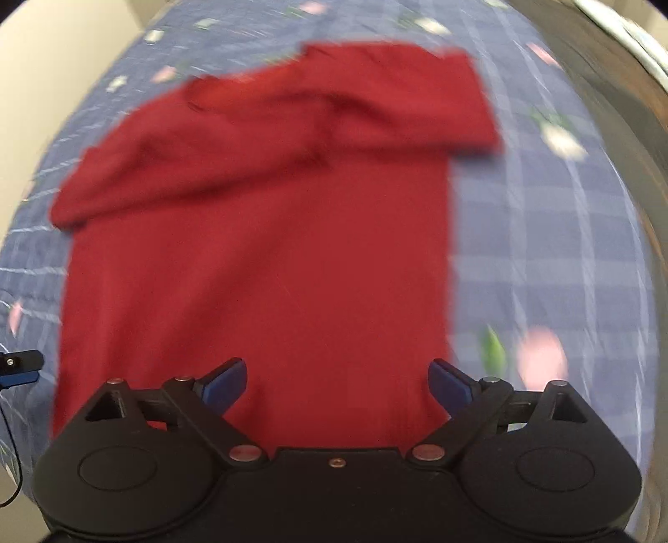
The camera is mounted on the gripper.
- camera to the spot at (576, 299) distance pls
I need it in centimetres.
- 19.4 centimetres.
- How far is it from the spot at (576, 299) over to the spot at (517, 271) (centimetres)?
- 5.9 centimetres.
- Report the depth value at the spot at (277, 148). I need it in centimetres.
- 25.0 centimetres.
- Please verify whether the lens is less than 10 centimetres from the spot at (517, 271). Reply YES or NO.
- NO.
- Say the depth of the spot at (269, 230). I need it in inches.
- 8.7 inches.
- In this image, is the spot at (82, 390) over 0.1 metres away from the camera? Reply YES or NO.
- YES.
